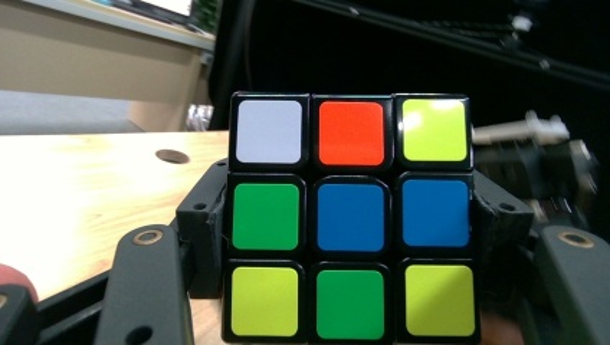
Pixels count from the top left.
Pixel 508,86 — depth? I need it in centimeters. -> 100.6 centimeters.
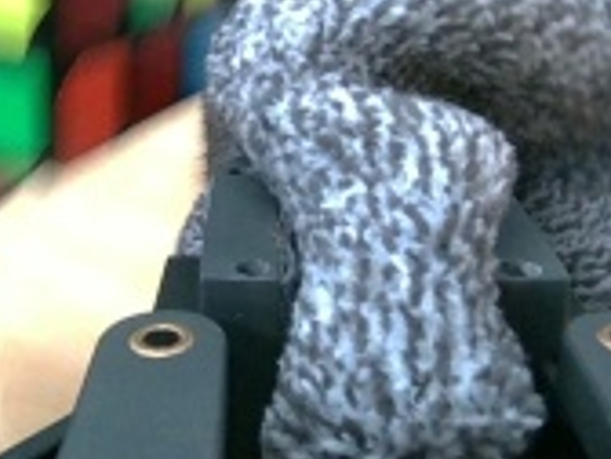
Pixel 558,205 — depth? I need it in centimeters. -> 11.8 centimeters.
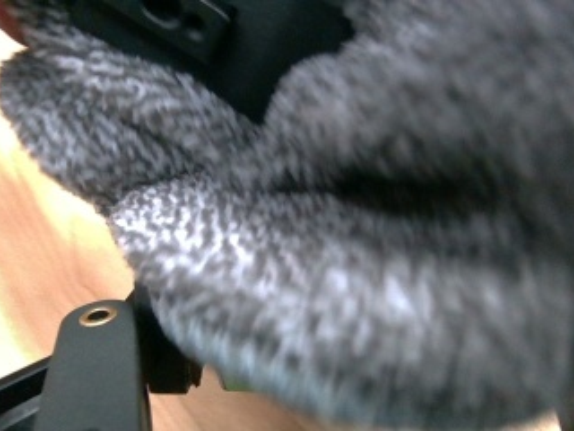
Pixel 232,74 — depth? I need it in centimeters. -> 6.4 centimeters.
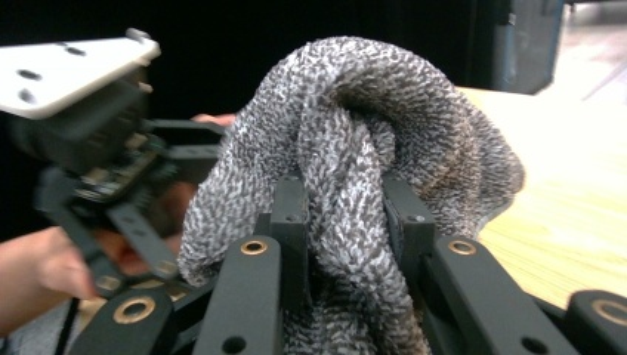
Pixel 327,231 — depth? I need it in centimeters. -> 8.1 centimeters.
